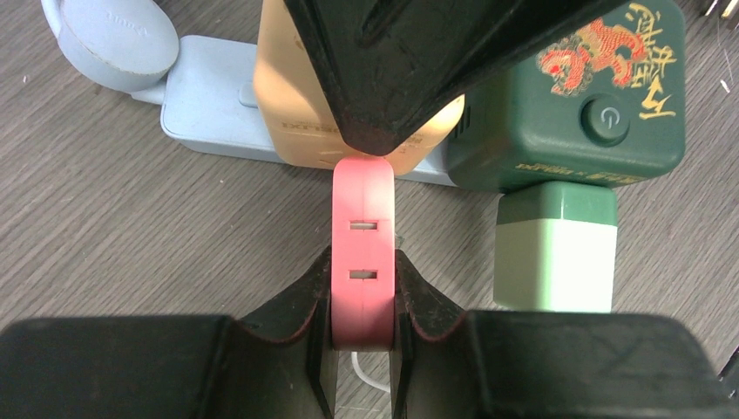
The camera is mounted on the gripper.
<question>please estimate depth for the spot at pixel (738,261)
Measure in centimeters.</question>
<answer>Roughly 20.5 cm.</answer>
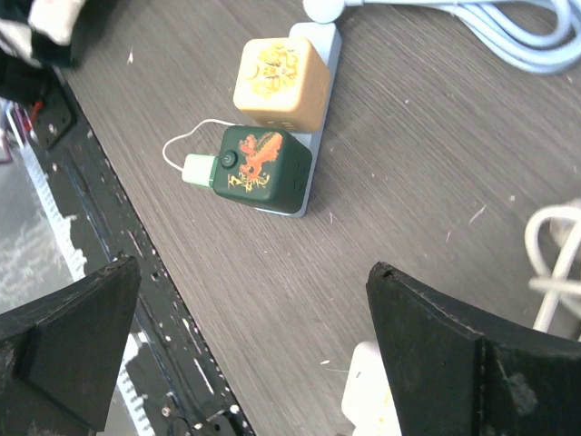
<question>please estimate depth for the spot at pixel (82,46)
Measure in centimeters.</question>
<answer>Roughly 52.4 cm.</answer>
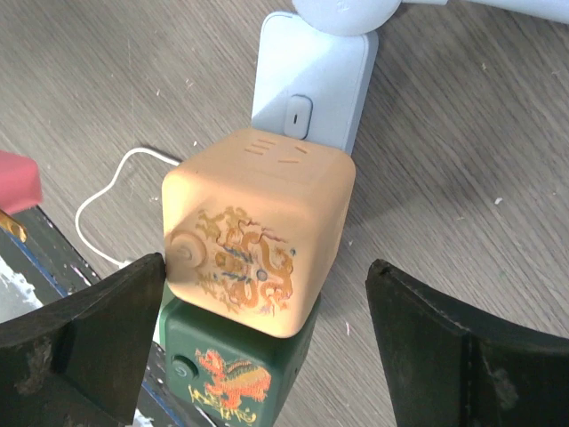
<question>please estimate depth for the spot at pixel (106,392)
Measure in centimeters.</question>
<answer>Roughly 9.9 cm.</answer>
